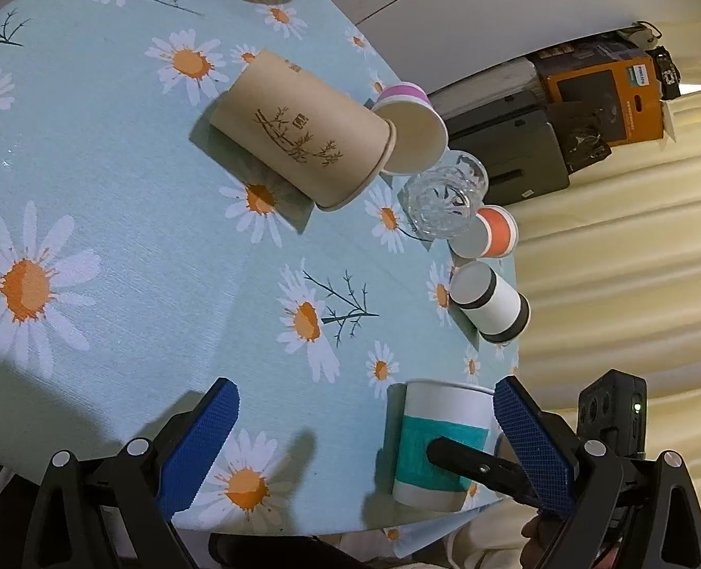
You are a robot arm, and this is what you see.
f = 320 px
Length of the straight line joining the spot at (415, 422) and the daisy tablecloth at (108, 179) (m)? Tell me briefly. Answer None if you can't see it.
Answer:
Looks like 0.226 metres.
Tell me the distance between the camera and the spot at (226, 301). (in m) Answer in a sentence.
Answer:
I'd estimate 0.147 metres.
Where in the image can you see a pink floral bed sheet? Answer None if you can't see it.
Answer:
None
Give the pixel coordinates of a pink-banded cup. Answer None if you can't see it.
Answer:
(414, 127)
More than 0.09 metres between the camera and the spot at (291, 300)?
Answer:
yes
